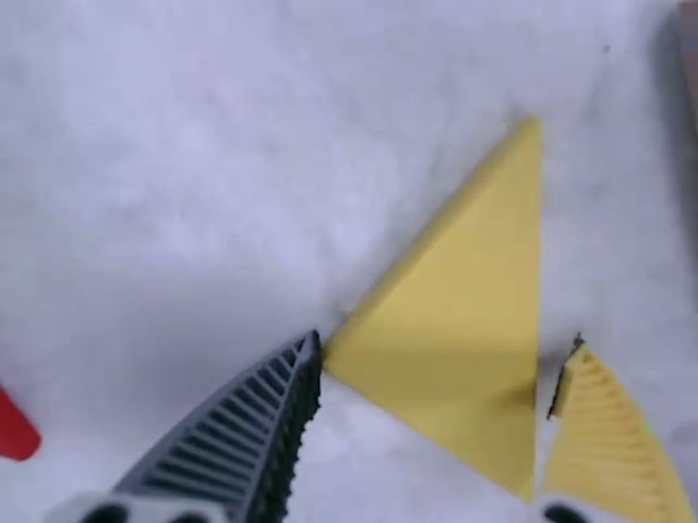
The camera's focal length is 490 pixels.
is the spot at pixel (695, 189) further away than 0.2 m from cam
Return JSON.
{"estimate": false}
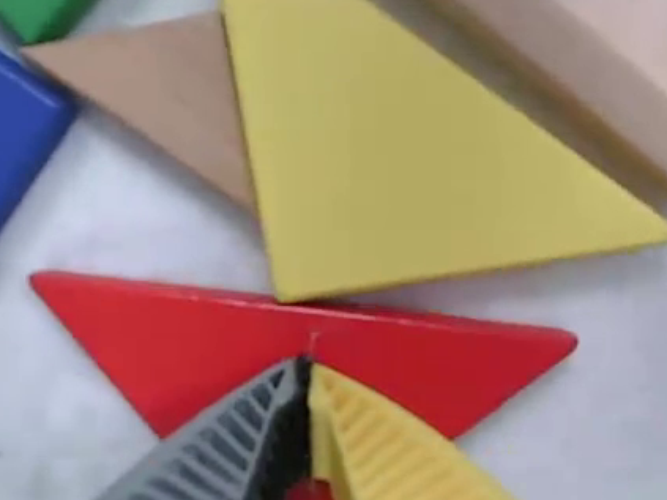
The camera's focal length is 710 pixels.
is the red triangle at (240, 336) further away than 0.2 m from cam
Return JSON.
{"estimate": false}
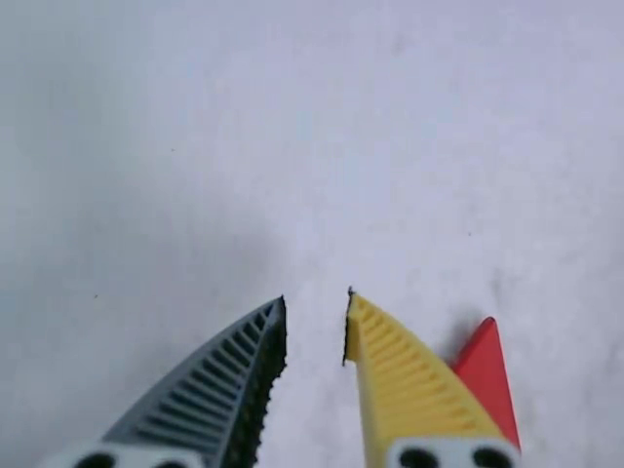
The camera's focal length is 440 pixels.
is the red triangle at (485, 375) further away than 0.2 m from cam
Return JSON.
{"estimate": false}
